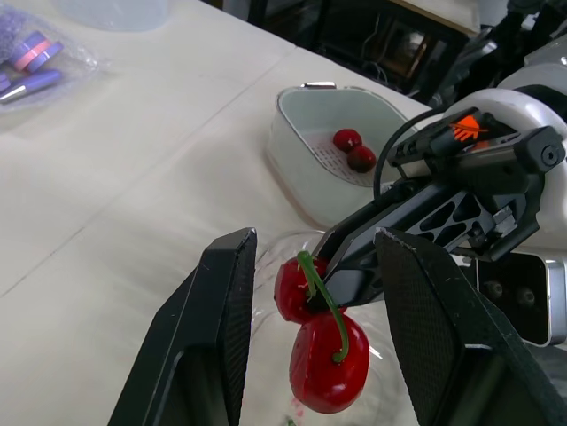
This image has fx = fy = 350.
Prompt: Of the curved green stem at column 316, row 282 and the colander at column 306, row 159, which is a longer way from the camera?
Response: the colander

